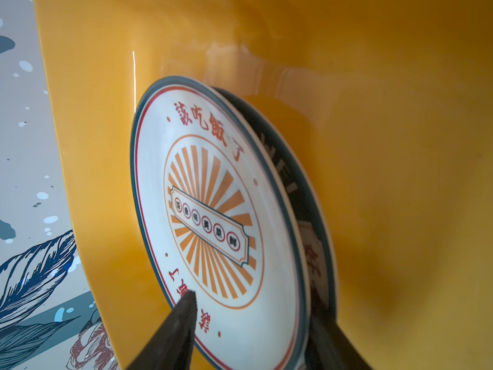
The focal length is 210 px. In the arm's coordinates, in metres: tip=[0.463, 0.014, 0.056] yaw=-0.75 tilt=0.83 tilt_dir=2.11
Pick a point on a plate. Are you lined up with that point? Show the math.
Plate: pixel (220, 230)
Where the gripper would land if lowered straight down: (257, 291)
Error right in the picture ≈ -0.029 m
Error up in the picture ≈ 0.019 m
Picture right, in the arm's axes = (cos(yaw), sin(yaw)) = (cos(-0.75), sin(-0.75)) = (0.732, -0.682)
Picture up, in the arm's axes = (-sin(yaw), cos(yaw)) = (0.682, 0.732)
Move = error right × picture right + error up × picture up = -0.029 × (0.732, -0.682) + 0.019 × (0.682, 0.732) = (-0.008, 0.034) m
Goal = tip + move = (0.463, 0.014) + (-0.008, 0.034) = (0.455, 0.048) m
Length of the move = √((-0.008)² + 0.034²) = 0.035 m
Lined up (within 0.02 m)? 0.035 ≥ 0.02, so no
